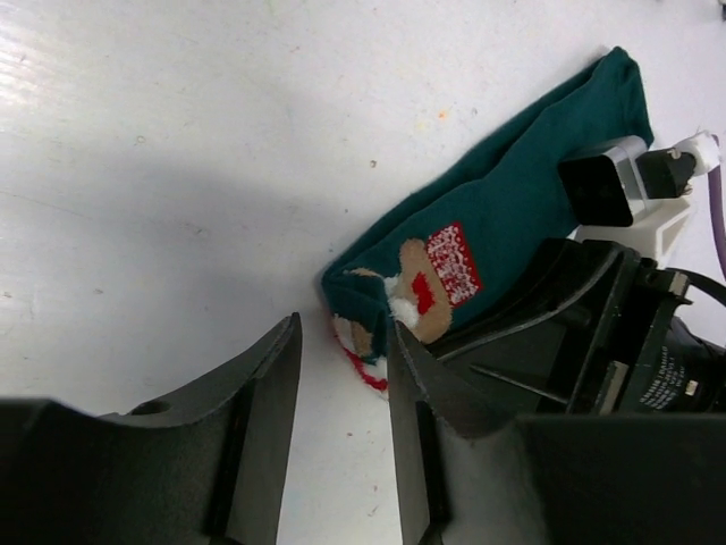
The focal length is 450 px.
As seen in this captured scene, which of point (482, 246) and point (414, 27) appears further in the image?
point (482, 246)

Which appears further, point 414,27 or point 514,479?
point 414,27

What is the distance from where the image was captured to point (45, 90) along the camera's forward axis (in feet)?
0.388

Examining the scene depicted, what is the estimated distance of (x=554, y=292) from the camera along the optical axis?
0.696 feet

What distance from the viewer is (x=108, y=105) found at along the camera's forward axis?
0.127 m

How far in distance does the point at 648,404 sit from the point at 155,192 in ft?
0.779

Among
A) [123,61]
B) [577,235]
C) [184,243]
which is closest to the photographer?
[123,61]

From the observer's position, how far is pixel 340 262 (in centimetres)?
18.3

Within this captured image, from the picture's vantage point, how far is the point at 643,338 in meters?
0.197

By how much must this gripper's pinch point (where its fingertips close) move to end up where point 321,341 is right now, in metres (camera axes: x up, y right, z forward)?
(-0.010, -0.011, 0.041)

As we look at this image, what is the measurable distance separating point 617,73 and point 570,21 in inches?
1.79

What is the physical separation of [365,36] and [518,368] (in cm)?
16.0

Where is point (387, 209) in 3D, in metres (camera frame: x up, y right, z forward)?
(0.029, 0.011, 0.195)

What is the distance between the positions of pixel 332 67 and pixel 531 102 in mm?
124

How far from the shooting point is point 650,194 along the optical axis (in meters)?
0.221

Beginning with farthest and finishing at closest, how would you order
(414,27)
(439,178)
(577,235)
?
(577,235)
(439,178)
(414,27)

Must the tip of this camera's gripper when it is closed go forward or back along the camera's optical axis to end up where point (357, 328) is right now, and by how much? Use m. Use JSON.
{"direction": "forward", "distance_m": 0.031}

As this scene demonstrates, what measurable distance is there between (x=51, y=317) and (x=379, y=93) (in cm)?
14.0

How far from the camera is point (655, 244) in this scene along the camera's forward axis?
0.212m

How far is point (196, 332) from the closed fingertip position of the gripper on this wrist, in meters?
0.054

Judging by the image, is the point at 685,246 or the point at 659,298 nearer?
the point at 659,298

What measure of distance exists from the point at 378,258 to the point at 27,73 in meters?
0.125

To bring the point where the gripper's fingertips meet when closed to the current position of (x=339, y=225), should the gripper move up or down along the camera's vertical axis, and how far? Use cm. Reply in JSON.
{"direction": "up", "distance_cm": 3.8}

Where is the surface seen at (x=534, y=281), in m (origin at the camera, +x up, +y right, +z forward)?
(-0.003, 0.090, 0.229)

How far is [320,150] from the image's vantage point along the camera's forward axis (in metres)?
0.169

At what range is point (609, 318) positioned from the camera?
0.670 ft

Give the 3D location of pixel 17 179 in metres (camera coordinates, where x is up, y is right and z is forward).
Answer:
(0.026, -0.093, 0.119)
